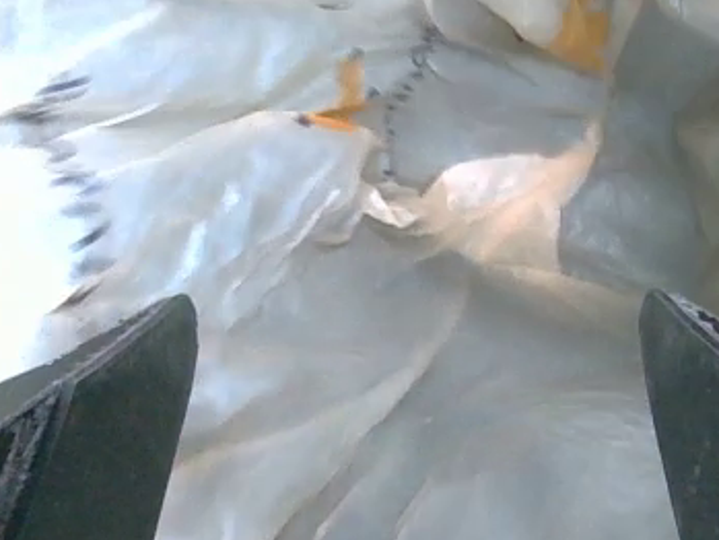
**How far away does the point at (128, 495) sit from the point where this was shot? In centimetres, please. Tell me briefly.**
About 12.0 cm from the camera.

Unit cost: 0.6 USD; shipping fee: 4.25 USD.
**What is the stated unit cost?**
The stated unit cost is 0.6 USD.

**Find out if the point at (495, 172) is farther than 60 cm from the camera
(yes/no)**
no

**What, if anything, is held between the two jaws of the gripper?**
Nothing appears to be held

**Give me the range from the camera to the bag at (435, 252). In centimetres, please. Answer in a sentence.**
It's about 34.7 cm away.

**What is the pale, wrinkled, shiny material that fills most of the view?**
It appears to be thin plastic sheeting, such as that of a plastic bag.

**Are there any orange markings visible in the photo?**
Yes, there are orange markings visible in the upper part of the photo.

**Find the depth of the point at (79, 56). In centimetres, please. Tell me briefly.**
About 17.2 cm.

